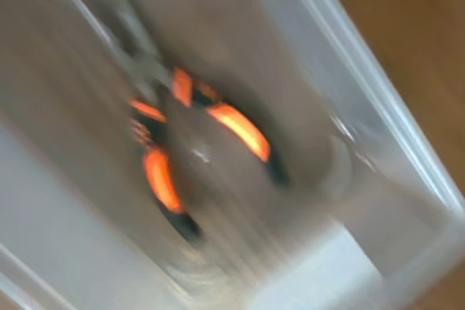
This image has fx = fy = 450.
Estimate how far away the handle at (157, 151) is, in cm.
29.7
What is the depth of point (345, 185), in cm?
30.5
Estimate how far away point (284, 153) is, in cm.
29.4
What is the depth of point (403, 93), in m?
0.29
